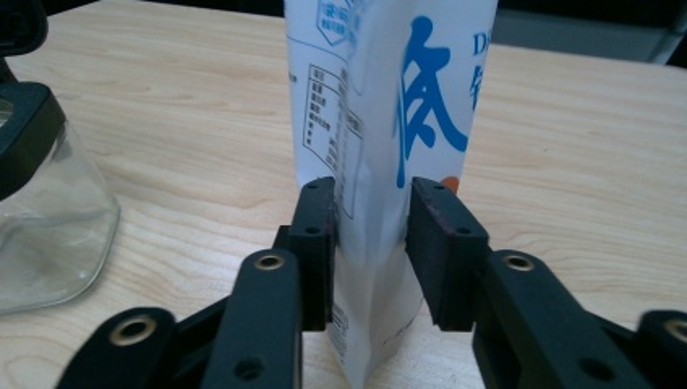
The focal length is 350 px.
Depth reading at pixel (49, 205) (mm)? Answer: 199 mm or so.
Find out if pixel (253, 214) is farther than 100 mm from the camera
Answer yes or no. Answer: yes
Give me the depth of pixel (472, 268). [mm] Answer: Around 76 mm.
Which of pixel (580, 146) or pixel (619, 282) is the shorter distance from the camera? Answer: The closer one is pixel (619, 282).
Work out how far pixel (282, 25) is from the camera's viewpoint. [mm] Answer: It's 458 mm away.
Let me know whether pixel (198, 239) is farther from the camera than 300 mm. Answer yes or no. Answer: no
